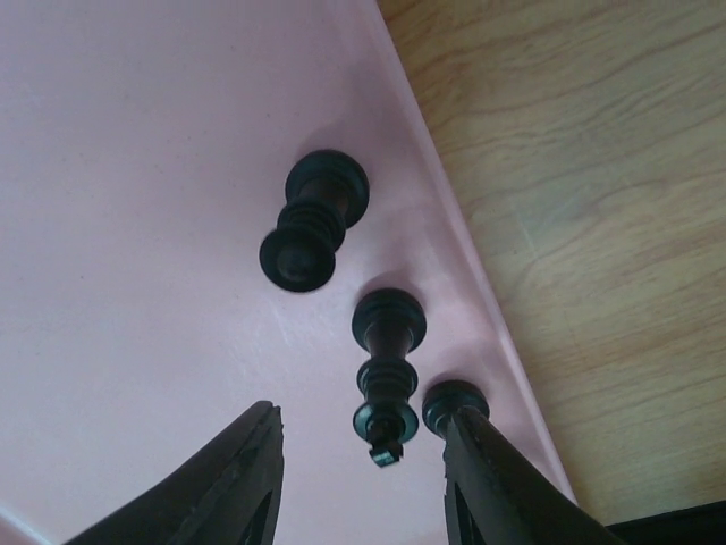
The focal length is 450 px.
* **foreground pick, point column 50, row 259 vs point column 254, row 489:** point column 254, row 489
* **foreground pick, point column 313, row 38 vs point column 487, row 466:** point column 487, row 466
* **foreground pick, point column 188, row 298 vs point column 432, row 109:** point column 432, row 109
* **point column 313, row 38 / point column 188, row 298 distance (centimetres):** 7.5
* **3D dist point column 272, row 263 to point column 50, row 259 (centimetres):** 8.6
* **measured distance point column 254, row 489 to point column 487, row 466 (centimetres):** 3.9
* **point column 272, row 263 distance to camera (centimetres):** 7.2
